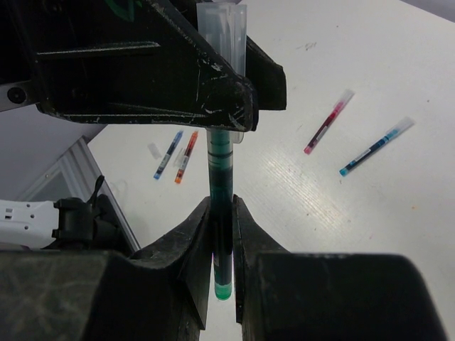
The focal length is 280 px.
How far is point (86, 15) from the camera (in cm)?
9.7
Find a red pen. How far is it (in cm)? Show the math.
Position in the image: (348, 94)
Endpoints: (304, 152), (351, 90)
Apparent size = sqrt((351 - 304)**2 + (152 - 90)**2) = 78 px
Physical size ~ 14.4 cm
Depth = focal length * physical size / apparent size = 280 * 14.4 / 78 = 51.7 cm
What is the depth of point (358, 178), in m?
0.448
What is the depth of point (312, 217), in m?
0.453
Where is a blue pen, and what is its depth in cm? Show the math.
Position in the image: (407, 122)
Endpoints: (340, 172), (411, 119)
Apparent size = sqrt((411 - 340)**2 + (172 - 119)**2) = 89 px
Physical size ~ 14.4 cm
Depth = focal length * physical size / apparent size = 280 * 14.4 / 89 = 45.3 cm
